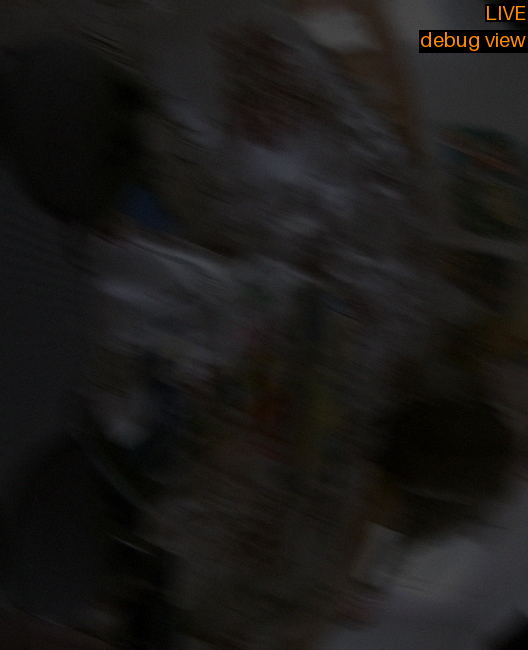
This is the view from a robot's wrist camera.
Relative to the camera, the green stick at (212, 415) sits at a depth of 12.4 inches.
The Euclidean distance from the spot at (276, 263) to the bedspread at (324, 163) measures 7.0 inches.
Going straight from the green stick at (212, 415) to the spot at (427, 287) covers 33.0 inches.
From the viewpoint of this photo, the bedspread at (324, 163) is 14.8 inches away.
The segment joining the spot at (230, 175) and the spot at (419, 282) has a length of 31.0 inches.
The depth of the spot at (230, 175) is 9.1 inches.
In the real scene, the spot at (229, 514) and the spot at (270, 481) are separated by 5.0 inches, point to point.
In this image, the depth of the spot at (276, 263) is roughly 14.2 inches.
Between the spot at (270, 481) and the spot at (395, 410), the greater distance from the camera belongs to the spot at (395, 410).
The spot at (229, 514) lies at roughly 13.8 inches from the camera.
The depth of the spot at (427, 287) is 32.9 inches.
